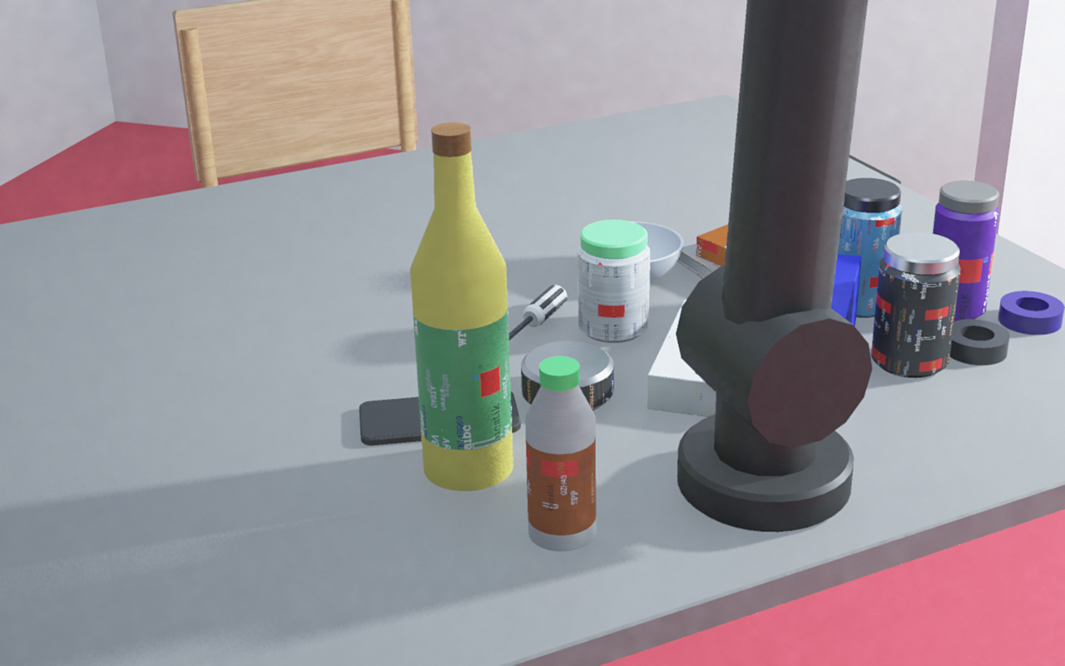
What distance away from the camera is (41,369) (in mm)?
1408

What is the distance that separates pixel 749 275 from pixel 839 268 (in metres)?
0.343

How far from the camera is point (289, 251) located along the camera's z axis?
1644 millimetres

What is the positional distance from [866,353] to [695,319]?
0.440 ft

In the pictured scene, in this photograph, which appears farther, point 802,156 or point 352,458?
point 352,458

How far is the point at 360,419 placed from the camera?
4.248ft

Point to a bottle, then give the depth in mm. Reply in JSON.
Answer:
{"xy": [461, 330], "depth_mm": 1133}

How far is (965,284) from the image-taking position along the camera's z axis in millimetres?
1426

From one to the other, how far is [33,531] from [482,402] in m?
0.374

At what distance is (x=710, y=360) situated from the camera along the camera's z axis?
1.124 m

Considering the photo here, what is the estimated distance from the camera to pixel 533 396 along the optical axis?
131.0 centimetres

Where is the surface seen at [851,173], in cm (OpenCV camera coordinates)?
(39.9, -19.9, 181.8)

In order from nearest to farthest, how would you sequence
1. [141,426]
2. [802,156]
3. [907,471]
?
[802,156], [907,471], [141,426]

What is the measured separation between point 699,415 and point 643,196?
523 millimetres

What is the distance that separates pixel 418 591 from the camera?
1.084 m

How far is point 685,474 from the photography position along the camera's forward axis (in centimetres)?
116.8

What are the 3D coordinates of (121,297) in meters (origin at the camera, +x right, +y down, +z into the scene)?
(-0.437, -0.038, 1.547)

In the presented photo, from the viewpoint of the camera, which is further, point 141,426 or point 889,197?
point 889,197
